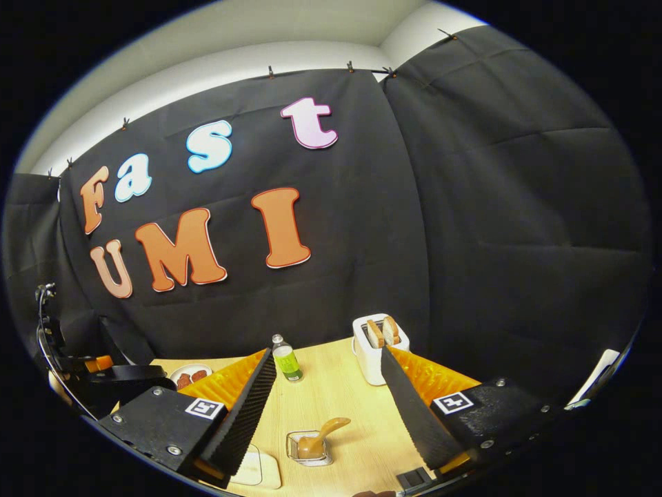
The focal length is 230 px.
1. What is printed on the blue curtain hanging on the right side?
The curtain is black, and nothing is printed on it.
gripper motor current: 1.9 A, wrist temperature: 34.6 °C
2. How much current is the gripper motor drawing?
1.9 A
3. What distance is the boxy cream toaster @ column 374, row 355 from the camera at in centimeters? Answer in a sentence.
It's roughly 47.4 centimetres from the lens.
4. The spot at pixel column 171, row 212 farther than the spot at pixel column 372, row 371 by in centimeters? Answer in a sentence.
My estimate is 17.7 centimetres.
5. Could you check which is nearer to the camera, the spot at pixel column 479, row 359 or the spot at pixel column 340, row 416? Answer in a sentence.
The nearer one is the spot at pixel column 340, row 416.
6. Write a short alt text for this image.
A fisheye view of a two-jawed gripper over a wooden table, with big colourful letters on a dark backdrop behind it.
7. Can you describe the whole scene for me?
A gripper with black and orange jaws reaches over a light wooden table holding a white toaster with bread in it, a bottle with a green label, a plate of food and a small container with a wooden-looking utensil. Behind the table, black cloth hangs from clips, and large letters on it spell "Fast UMI". The round fisheye view leaves the corners of the picture black.
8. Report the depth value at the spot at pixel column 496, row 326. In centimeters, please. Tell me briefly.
Roughly 57.0 centimetres from the viewpoint.
